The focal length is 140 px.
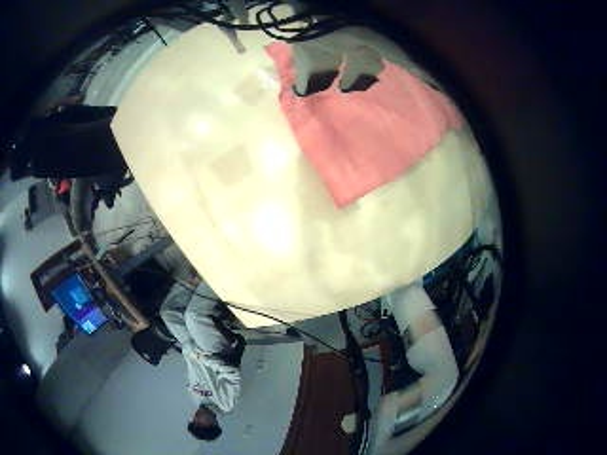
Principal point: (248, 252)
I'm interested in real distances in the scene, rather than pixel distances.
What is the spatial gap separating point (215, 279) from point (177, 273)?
1599 millimetres

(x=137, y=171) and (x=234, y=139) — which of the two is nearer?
(x=234, y=139)

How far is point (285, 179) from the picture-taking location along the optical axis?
0.188 m

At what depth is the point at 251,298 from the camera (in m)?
0.331

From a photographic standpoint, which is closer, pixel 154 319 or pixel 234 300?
pixel 234 300

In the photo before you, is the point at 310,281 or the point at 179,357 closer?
the point at 310,281

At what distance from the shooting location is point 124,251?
1.912m

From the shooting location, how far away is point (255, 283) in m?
0.303

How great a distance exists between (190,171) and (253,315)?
365mm

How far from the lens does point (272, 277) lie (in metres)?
0.281

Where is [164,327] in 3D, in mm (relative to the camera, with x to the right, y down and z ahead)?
(-1061, 948, 1502)

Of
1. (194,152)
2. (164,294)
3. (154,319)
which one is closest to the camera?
(194,152)

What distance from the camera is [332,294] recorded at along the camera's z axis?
0.255 m

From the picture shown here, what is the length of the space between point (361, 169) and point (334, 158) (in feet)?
0.121

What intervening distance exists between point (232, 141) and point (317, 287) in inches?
11.74

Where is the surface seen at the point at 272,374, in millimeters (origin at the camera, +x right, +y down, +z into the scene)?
(269, 1357, 1249)

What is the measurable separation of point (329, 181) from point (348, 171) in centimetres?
2.8

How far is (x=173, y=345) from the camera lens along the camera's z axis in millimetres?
1352

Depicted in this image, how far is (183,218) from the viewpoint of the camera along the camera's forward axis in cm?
28.2

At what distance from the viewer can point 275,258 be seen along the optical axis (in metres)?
0.257

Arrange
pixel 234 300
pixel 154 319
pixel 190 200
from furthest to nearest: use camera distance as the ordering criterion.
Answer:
pixel 154 319
pixel 234 300
pixel 190 200

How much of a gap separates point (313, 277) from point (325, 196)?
0.483 feet

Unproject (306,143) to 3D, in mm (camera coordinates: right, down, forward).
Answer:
(73, -137, 141)
